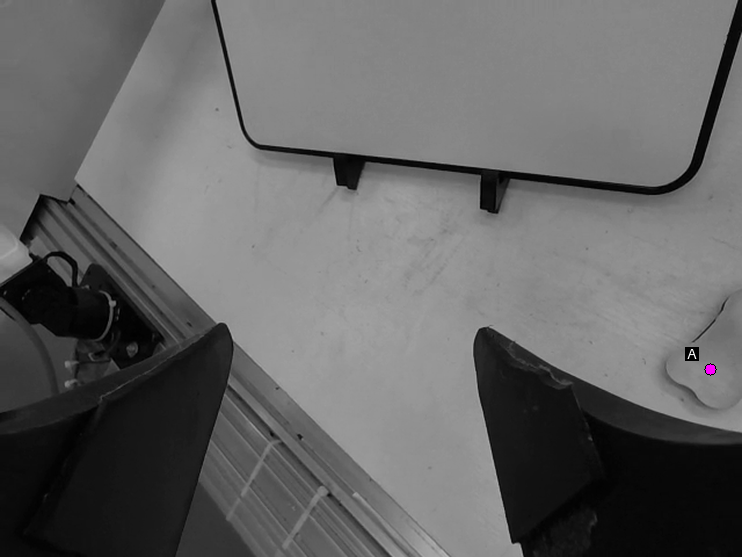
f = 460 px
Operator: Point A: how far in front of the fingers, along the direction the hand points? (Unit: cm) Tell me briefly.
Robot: Something like 5.1 cm.
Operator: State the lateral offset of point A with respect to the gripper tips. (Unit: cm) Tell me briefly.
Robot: That's 21.0 cm to the right.
